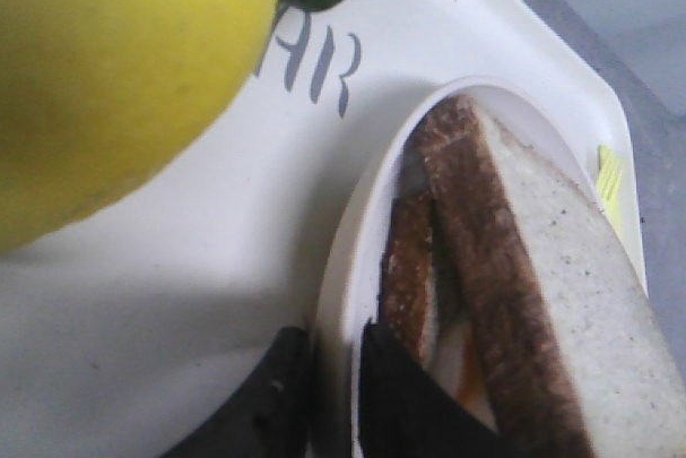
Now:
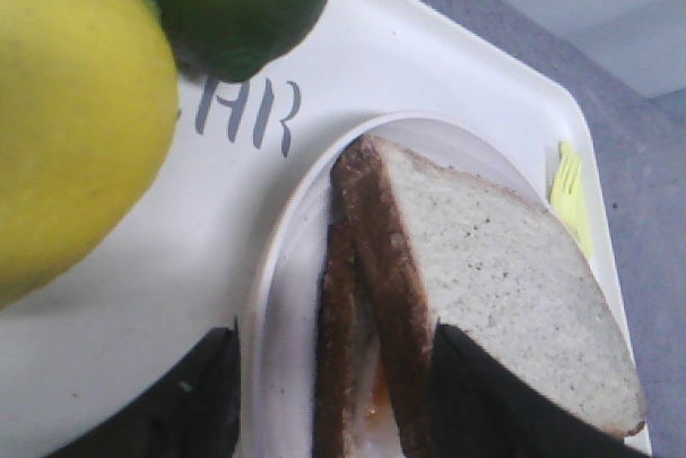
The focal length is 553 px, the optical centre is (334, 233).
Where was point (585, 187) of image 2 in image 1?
[624, 195]
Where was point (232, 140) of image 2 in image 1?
[288, 89]
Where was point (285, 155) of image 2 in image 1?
[341, 115]
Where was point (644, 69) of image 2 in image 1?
[672, 84]
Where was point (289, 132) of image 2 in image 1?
[348, 90]
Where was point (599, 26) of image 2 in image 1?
[639, 32]
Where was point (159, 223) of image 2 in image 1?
[208, 172]
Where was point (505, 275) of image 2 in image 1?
[587, 274]
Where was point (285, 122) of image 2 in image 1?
[344, 78]
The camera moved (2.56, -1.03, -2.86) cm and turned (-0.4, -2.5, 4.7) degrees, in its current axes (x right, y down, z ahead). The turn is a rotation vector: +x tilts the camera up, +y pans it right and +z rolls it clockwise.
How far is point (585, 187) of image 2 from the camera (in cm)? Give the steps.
In image 1: (624, 195)
Lens distortion: small
Corrected for the turn = (624, 195) rotated by (0.4, 2.5, -4.7) degrees = (651, 165)
Shift in x = 651 - 585 = 66 px
Pixels from centre = 651 - 334 = 317 px
Depth = (focal length × move right - pixels from centre × move ahead) / shift = (553 × 2.56 - 317 × (-2.86)) / 66 = (1415.68 - (-906.62)) / 66 = 2322.3 / 66 = 35.2 cm
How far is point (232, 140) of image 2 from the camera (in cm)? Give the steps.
In image 1: (288, 89)
Lens distortion: small
Corrected for the turn = (288, 89) rotated by (0.4, 2.5, -4.7) degrees = (300, 89)
Shift in x = 300 - 232 = 68 px
Pixels from centre = 300 - 334 = -34 px
Depth = (focal length × move right - pixels from centre × move ahead) / shift = (553 × 2.56 - (-34) × (-2.86)) / 68 = (1415.68 - 97.24) / 68 = 1318.44 / 68 = 19.4 cm
